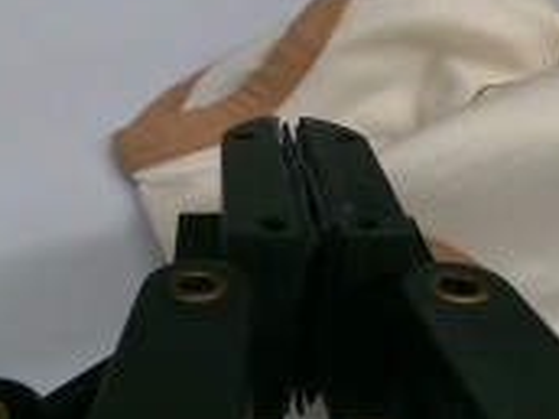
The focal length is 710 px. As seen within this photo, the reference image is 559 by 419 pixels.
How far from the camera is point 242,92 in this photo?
196mm

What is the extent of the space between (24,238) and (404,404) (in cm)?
12.2

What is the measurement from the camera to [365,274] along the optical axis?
8.4cm

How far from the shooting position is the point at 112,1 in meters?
0.227

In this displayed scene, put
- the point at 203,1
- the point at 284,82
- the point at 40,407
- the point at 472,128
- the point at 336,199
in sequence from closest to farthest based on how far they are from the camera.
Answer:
the point at 40,407 → the point at 336,199 → the point at 472,128 → the point at 284,82 → the point at 203,1

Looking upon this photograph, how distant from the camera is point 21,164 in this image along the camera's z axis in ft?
0.604

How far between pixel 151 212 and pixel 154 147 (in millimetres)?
18

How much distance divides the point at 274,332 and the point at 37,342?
0.095 meters

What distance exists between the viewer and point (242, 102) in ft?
0.642

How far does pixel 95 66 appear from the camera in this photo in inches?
8.26

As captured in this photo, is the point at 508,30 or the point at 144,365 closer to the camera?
the point at 144,365

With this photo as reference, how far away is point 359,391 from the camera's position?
0.087m

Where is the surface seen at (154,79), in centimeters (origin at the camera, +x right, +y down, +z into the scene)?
(-3.9, -4.0, 21.5)

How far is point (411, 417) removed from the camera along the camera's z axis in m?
0.077

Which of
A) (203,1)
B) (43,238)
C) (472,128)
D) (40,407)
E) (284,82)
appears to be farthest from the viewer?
(203,1)

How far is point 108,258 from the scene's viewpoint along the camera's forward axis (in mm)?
178

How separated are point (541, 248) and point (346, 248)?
10.1 centimetres

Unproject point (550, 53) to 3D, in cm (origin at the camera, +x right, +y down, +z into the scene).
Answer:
(7.3, -4.3, 19.3)

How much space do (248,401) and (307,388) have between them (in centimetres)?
3.1

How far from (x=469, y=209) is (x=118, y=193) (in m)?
0.091

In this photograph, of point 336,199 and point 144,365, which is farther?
point 336,199

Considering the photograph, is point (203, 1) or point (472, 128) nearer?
point (472, 128)

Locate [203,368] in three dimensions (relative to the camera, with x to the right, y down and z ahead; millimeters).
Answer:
(-7, 14, 64)
